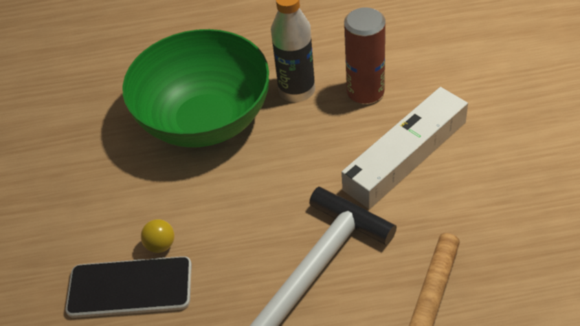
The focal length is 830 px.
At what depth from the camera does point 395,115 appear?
3.718 ft

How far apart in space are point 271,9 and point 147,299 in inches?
21.01

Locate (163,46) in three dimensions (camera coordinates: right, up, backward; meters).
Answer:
(-0.177, 0.163, -1.162)

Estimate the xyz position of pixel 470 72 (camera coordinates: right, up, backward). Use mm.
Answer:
(255, 128, -1175)

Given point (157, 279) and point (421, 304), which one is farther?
point (157, 279)

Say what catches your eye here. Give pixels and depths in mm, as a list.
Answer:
- box [404, 147]: 1045 mm
- hammer [324, 250]: 974 mm
- phone [129, 286]: 982 mm
- ball [157, 235]: 991 mm

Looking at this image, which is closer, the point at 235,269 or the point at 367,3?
the point at 235,269

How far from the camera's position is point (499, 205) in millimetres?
1025

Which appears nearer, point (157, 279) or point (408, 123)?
point (157, 279)

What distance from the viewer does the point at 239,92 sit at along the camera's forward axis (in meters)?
1.170

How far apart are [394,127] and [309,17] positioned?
293 millimetres

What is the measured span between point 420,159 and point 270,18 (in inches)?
14.29

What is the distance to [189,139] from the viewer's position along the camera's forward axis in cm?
105.2

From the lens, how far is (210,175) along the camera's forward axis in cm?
109.1

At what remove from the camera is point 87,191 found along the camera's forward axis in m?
1.091

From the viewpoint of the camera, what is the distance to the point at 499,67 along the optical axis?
1.176 m

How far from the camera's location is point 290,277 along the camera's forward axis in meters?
0.957

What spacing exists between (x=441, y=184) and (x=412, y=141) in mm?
66
